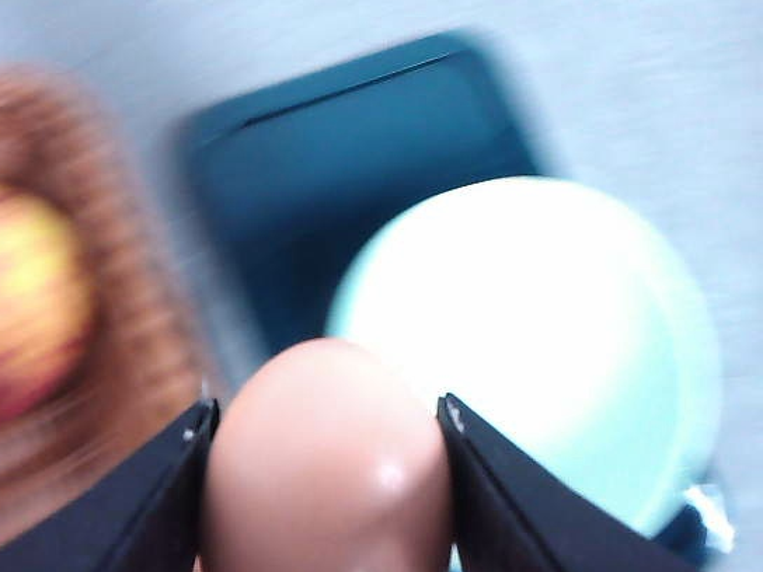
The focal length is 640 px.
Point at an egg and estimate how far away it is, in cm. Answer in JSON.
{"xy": [327, 474], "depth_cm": 9.4}
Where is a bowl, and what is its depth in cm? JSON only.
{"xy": [542, 351], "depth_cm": 28.1}
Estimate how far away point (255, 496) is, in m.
0.096
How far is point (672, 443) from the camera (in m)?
0.235
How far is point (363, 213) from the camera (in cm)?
29.1
